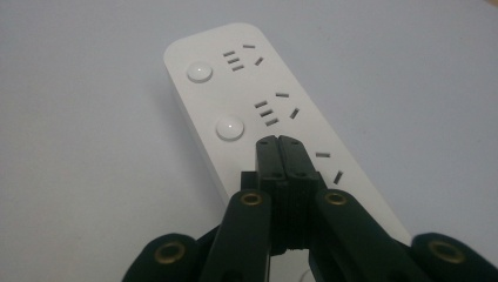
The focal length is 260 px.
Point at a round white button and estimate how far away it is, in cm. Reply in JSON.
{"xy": [200, 72], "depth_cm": 14.7}
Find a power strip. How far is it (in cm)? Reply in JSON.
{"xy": [244, 101], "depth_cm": 14.1}
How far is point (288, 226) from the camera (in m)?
0.076
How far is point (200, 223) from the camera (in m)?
0.143
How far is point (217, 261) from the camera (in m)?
0.051
